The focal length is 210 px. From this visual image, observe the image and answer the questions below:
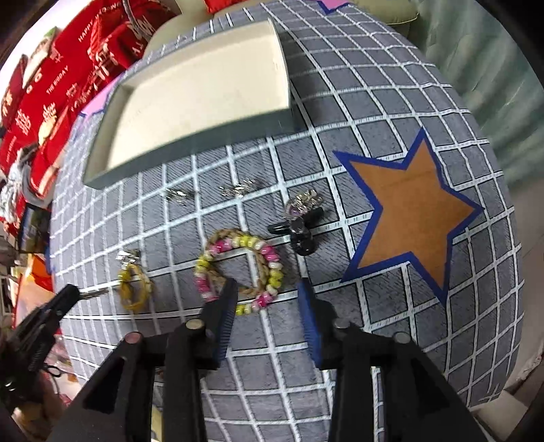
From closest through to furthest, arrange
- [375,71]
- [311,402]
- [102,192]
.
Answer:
[311,402], [375,71], [102,192]

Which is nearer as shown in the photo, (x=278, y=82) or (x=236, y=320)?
(x=236, y=320)

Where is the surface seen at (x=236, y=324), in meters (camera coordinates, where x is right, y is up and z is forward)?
(-0.025, -0.077, 0.161)

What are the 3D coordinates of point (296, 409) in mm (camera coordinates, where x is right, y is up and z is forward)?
(27, -159, 136)

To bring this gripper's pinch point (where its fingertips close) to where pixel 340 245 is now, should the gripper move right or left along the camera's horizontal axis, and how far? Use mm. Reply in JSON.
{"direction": "right", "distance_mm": 55}

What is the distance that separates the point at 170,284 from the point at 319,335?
15.6 centimetres

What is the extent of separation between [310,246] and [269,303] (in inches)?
2.15

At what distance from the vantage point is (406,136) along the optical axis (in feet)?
0.49

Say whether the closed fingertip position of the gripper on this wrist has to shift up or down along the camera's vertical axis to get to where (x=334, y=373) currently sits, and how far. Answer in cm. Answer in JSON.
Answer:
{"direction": "down", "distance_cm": 7.8}

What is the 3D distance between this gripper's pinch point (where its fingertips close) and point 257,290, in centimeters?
3.2

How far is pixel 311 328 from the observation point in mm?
81

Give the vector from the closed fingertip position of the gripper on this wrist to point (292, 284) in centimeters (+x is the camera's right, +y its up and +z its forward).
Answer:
(1.9, -0.3, 2.6)

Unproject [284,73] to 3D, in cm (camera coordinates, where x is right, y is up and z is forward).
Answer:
(1.7, 15.0, 15.5)

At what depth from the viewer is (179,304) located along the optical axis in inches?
6.93

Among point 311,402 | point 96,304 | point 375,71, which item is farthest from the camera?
point 96,304

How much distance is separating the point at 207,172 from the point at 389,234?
0.17 metres

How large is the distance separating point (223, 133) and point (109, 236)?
194 mm

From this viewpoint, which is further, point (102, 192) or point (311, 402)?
point (102, 192)

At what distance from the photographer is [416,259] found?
0.13 metres

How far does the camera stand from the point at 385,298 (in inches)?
5.40

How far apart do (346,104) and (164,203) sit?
209 mm

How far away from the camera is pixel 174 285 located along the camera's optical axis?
18.0 cm

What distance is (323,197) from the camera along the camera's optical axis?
0.16 meters

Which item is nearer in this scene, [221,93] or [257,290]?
[257,290]

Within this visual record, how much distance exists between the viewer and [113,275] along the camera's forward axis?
204 millimetres

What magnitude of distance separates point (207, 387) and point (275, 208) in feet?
0.60

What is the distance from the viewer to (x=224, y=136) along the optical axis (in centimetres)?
17.0
